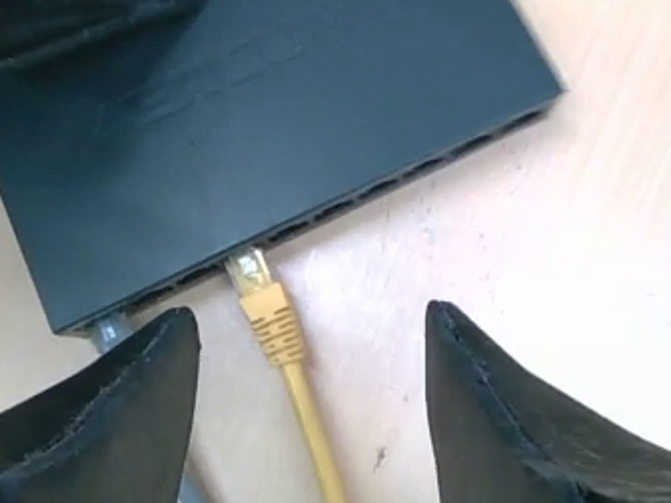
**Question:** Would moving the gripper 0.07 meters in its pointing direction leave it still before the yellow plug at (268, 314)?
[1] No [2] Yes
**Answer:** 1

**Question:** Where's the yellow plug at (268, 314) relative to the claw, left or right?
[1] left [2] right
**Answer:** 1

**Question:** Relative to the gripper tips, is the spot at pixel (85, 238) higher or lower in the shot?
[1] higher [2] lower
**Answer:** 1

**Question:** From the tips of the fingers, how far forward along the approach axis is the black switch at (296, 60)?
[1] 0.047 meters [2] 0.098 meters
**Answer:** 2

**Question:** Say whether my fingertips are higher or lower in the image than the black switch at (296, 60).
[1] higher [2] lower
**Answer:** 2

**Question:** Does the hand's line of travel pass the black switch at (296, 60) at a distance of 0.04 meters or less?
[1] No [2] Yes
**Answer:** 2

